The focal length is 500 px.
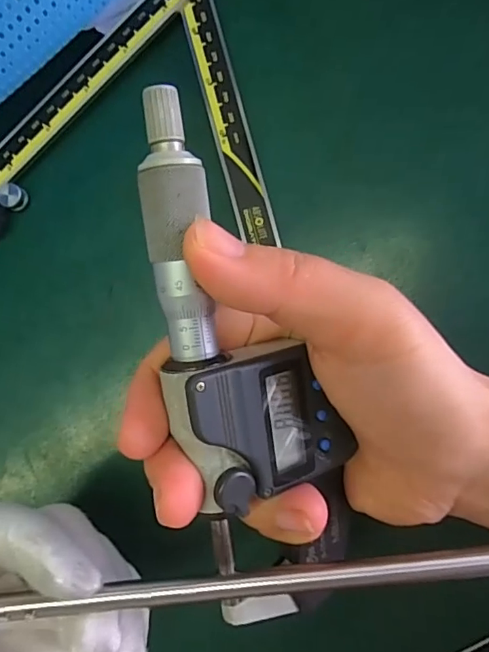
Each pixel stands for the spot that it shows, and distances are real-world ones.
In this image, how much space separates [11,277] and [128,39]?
0.411 feet

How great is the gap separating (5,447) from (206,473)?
14.0cm

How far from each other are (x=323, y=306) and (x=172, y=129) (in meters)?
0.061

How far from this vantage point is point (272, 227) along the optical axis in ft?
0.742

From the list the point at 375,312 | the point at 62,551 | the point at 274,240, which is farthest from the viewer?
the point at 274,240

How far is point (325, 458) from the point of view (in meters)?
0.154

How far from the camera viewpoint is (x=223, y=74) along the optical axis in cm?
23.1

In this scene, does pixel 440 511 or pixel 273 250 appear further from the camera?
pixel 440 511

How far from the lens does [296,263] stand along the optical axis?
0.126 m

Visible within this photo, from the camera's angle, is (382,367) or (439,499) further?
(439,499)

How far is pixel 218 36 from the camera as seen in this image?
232 mm

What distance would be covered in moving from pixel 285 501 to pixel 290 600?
45 mm

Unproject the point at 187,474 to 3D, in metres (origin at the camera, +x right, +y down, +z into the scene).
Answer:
(-0.016, 0.041, 0.139)

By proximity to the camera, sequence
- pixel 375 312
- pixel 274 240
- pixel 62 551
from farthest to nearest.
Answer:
pixel 274 240 > pixel 62 551 > pixel 375 312

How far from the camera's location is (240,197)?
22.8cm

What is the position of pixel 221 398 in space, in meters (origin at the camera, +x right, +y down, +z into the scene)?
(-0.006, 0.019, 0.134)

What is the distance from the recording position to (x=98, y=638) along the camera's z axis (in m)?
0.152

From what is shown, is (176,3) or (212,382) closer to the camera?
(212,382)

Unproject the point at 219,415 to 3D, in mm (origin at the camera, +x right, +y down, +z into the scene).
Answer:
(-7, 24, 133)

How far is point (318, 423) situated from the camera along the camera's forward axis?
15.3 centimetres

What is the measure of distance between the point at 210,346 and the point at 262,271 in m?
0.030

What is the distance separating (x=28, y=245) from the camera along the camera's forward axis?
24.5 cm

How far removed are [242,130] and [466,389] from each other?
0.156m
